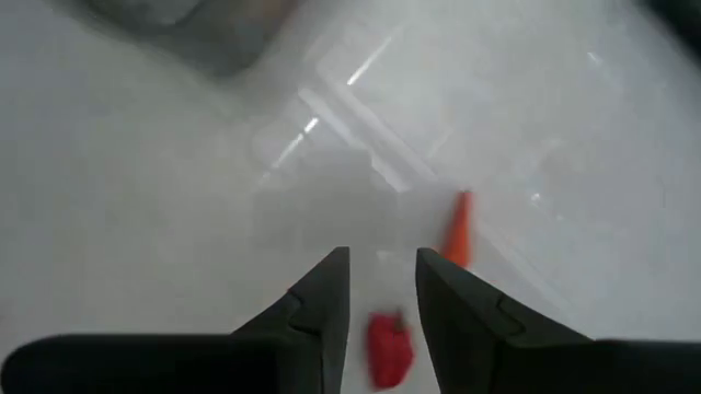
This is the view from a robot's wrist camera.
How far sideways must you move the gripper to be aligned with the red pepper? (in centimeters)
1.0 centimetres right
How far ahead, along the approach direction, is the red pepper from the gripper fingers?
[A] 3.0 centimetres [B] 1.8 centimetres [C] 5.0 centimetres [D] 8.5 centimetres
[C] 5.0 centimetres
